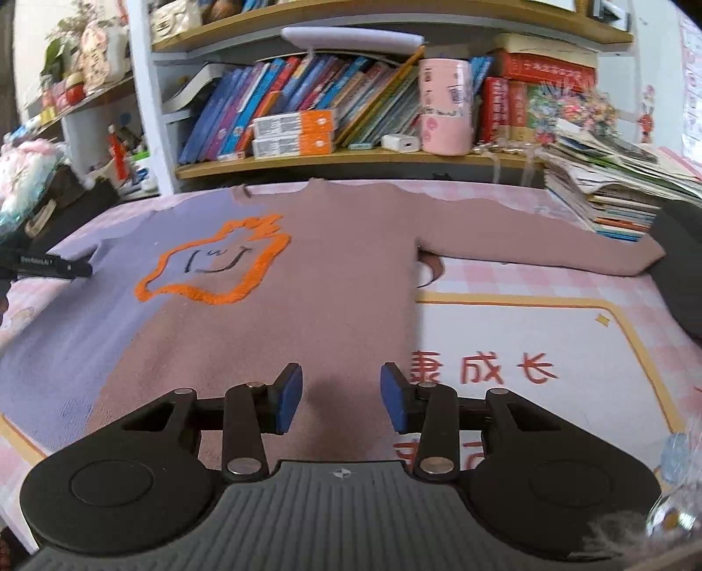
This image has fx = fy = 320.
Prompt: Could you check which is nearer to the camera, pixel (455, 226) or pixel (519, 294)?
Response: pixel (519, 294)

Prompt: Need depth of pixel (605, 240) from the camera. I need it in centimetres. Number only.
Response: 28.8

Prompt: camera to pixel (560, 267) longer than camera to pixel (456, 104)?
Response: No

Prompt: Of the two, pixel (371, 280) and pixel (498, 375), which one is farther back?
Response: pixel (371, 280)

